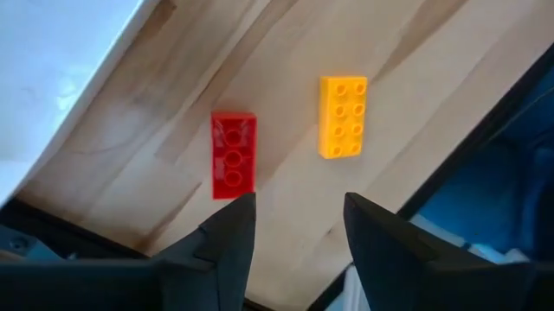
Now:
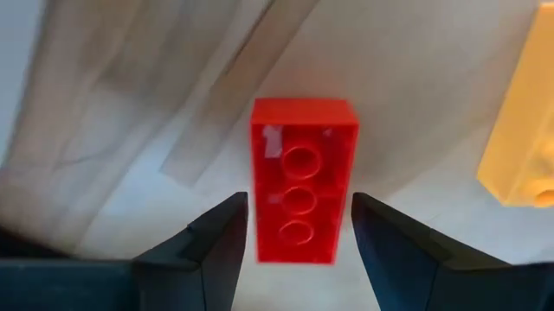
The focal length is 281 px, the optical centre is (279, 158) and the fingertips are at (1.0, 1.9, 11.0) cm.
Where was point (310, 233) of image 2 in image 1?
[240, 178]
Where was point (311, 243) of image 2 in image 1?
[241, 184]
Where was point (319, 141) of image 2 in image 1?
[243, 127]
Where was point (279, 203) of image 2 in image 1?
[226, 159]
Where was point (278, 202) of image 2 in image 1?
[225, 159]
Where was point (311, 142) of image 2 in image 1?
[237, 128]
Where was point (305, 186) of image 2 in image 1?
[235, 150]
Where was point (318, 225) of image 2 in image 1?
[243, 173]
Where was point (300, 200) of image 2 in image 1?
[236, 158]
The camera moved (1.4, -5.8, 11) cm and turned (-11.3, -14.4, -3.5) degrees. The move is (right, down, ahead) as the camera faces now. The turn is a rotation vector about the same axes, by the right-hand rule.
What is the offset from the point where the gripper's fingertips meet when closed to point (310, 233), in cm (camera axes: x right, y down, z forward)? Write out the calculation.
Match in image 1: (240, 178)
Lens distortion: small
With the camera's turn undone = (240, 178) rotated by (11.3, 14.4, 3.5) degrees = (312, 122)
Parallax in y = 122 − 233 = -111 px
Pixels from centre = 122 − 158 = -36 px
Depth = (focal length × move down − pixels from centre × move ahead) / parallax = (281 × (-5.8) − (-36) × 11) / (-111) = (-1629.8 − (-396)) / (-111) = -1233.8 / (-111) = 11.1 cm
Right of the camera = (x − centre x) × depth / focal length = (310 − 279) × 11.1 / 281 = 1.2 cm
Down from the camera = (y − centre y) × depth / focal length = (233 − 158) × 11.1 / 281 = 3.0 cm
Offset = (right, down, depth) − fingertips = (1.2, 3.0, 11.1) − (1.0, 1.9, 11.0) = (0.2, 1.1, 0.1) cm
Is that point where the fingertips would close? maybe
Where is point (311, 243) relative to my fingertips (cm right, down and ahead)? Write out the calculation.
Match in image 1: (241, 184)
Lens distortion: small
With the camera's turn undone = (241, 184) rotated by (11.3, 14.4, 3.5) degrees = (312, 128)
Parallax in y = 128 − 243 = -115 px
Pixels from centre = 128 − 158 = -30 px
Depth = (focal length × move down − pixels from centre × move ahead) / parallax = (281 × (-5.8) − (-30) × 11) / (-115) = (-1629.8 − (-330)) / (-115) = -1299.8 / (-115) = 11.3 cm
Right of the camera = (x − centre x) × depth / focal length = (311 − 279) × 11.3 / 281 = 1.3 cm
Down from the camera = (y − centre y) × depth / focal length = (243 − 158) × 11.3 / 281 = 3.4 cm
Offset = (right, down, depth) − fingertips = (1.3, 3.4, 11.3) − (1.0, 1.9, 11.0) = (0.3, 1.5, 0.3) cm
Is that point where the fingertips would close? maybe
